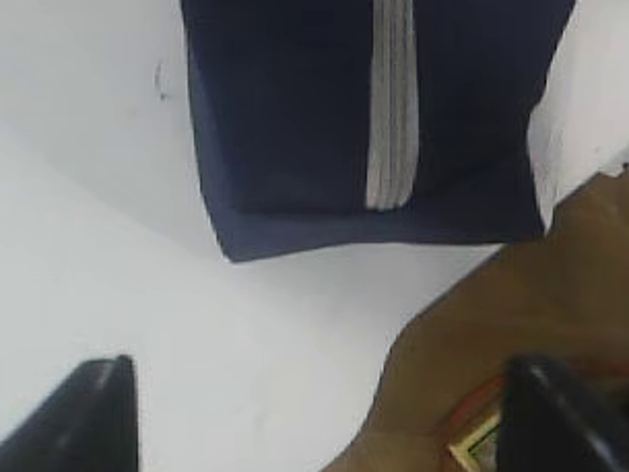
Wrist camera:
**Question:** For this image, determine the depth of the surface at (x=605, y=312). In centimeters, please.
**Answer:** 120.2

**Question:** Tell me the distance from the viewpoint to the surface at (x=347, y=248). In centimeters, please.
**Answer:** 42.9

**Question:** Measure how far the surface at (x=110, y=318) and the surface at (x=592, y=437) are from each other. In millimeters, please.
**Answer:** 340

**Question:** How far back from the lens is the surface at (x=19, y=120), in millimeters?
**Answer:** 439

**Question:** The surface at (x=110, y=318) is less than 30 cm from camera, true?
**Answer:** nope

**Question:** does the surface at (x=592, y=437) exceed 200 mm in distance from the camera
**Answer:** nope

